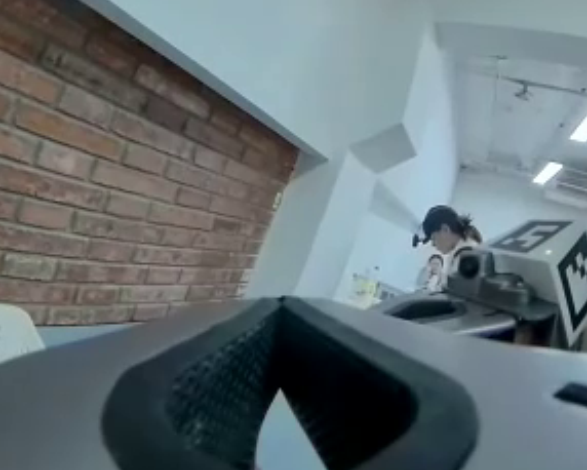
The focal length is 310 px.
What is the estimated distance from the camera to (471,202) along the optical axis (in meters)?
5.774

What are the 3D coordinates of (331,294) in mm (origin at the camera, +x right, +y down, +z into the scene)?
(170, 272, 1437)

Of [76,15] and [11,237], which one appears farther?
[11,237]

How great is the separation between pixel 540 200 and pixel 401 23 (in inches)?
235.92

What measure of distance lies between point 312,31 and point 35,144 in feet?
2.462

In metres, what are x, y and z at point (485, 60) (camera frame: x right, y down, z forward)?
(1.870, -1.544, 2.366)

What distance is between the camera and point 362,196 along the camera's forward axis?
1.345m

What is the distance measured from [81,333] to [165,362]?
2.587ft

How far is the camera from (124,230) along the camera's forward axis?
27.40 inches

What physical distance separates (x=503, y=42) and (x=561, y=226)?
4.271 feet

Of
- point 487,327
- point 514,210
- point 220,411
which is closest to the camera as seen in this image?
point 220,411

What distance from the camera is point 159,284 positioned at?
2.810ft

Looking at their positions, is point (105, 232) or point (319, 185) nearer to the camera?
point (105, 232)

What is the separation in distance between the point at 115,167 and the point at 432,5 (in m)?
1.370

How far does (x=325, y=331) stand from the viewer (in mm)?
96

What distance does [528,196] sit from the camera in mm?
5252

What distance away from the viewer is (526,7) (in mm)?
848

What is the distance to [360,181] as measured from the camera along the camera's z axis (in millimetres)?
1274

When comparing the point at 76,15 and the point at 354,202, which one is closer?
the point at 76,15

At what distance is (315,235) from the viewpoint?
1.125 meters

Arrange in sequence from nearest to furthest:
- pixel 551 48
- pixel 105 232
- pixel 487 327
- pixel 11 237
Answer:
pixel 487 327
pixel 11 237
pixel 105 232
pixel 551 48

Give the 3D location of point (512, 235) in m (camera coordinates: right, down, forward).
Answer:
(0.182, 0.008, 0.236)

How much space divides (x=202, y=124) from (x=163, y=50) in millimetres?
268
